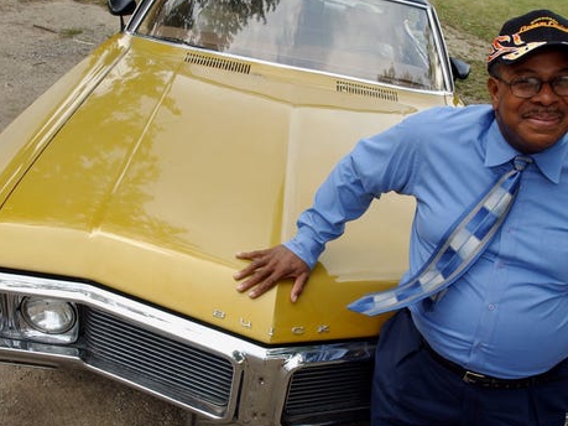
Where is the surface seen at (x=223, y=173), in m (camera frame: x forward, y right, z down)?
(2.31, -0.22, -0.15)

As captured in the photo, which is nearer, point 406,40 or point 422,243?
point 422,243

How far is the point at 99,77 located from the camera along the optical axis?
2.94 meters

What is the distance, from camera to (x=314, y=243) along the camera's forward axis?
1904 mm

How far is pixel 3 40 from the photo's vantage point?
7.10 m

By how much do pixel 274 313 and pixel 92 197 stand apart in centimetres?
76

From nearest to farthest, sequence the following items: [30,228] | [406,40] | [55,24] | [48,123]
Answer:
1. [30,228]
2. [48,123]
3. [406,40]
4. [55,24]

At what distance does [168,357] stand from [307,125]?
1228 millimetres

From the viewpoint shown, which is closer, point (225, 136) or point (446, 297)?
point (446, 297)

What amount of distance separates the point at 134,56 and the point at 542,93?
87.9 inches

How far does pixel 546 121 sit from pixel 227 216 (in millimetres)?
1063

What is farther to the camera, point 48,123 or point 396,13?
point 396,13

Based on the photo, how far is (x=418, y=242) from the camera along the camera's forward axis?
1.78 m

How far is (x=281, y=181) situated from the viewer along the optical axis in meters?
2.31

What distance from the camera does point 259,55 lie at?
10.9 feet

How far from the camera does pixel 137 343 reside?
1.98 metres

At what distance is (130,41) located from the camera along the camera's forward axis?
339 cm

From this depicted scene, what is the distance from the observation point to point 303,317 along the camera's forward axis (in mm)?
1880

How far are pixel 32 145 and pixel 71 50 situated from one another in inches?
203

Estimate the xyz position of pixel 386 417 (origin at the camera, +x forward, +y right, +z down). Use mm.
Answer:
(1844, 311, 620)

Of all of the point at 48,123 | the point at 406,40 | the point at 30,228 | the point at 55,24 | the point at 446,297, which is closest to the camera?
the point at 446,297

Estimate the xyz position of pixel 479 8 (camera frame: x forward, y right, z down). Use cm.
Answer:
(1393, 451, -472)

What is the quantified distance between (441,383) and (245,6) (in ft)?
8.06
